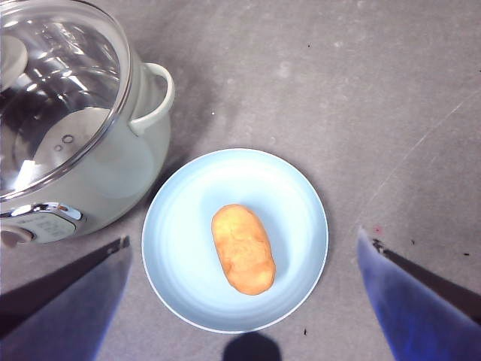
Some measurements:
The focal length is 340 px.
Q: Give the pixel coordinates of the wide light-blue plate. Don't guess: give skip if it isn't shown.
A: (181,263)
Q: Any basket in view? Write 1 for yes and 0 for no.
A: 0
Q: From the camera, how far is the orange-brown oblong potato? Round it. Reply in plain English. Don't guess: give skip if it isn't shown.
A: 0.32 m or so.
